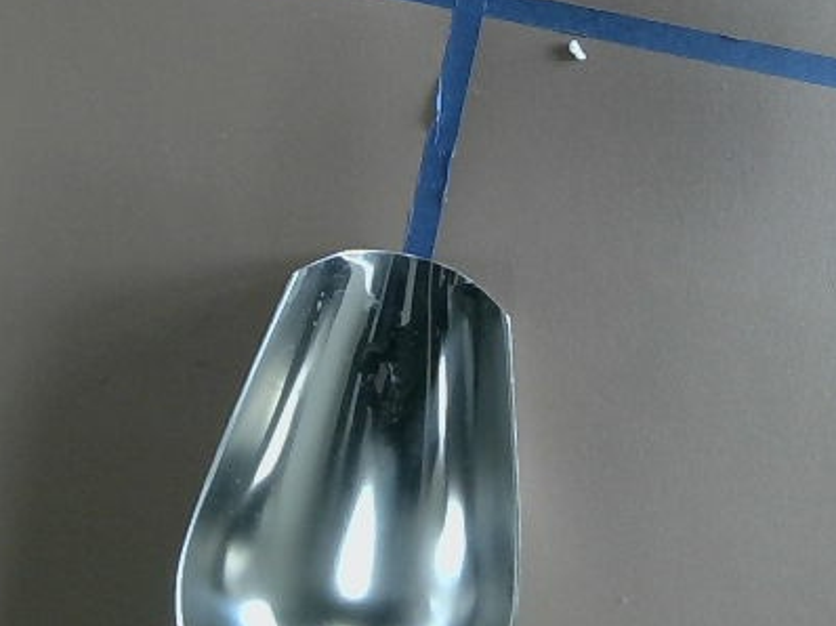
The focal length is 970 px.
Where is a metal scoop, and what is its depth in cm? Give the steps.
Location: (345, 585)
Edge pixels: (206, 481), (515, 481)
Apparent size = 515 - 206 = 309 px
Real size ≈ 9.4 cm
Distance = focal length × real size / apparent size = 970 × 9.4 / 309 = 29.5 cm
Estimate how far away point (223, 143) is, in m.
0.326
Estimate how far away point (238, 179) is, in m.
0.325
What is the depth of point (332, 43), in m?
0.328
